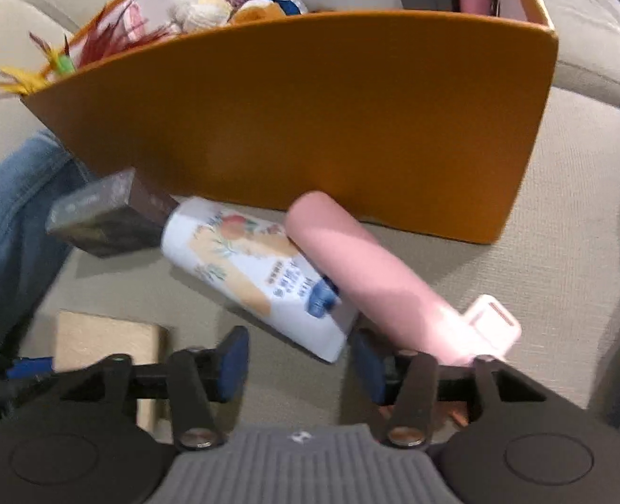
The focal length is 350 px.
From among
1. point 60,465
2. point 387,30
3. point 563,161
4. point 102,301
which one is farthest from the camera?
point 102,301

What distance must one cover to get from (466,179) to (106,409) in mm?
137

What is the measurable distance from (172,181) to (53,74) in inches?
5.35

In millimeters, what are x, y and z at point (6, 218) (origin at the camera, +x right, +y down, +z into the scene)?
(-235, -26, 199)

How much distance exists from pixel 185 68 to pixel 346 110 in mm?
64

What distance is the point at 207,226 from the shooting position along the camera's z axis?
18.4 centimetres

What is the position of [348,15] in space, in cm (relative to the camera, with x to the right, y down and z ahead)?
(1.1, -6.4, 8.0)

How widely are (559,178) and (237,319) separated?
210 millimetres

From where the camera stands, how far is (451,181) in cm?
13.0

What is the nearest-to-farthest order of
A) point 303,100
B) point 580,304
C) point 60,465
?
1. point 60,465
2. point 303,100
3. point 580,304

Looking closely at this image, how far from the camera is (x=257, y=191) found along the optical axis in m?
0.20

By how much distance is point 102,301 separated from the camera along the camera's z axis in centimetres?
22.5

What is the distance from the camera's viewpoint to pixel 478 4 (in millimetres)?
158

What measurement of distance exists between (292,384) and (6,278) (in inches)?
9.32

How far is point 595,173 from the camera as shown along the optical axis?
6.57 inches

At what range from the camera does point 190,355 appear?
94 millimetres

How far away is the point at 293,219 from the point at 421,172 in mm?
62

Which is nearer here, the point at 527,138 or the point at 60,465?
the point at 60,465

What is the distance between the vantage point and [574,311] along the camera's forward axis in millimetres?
139

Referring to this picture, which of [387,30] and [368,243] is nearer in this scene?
[387,30]

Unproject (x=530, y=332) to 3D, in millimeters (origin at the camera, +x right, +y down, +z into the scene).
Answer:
(106, 39, 143)

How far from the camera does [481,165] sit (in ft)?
0.38

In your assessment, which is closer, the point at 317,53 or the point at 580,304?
the point at 317,53
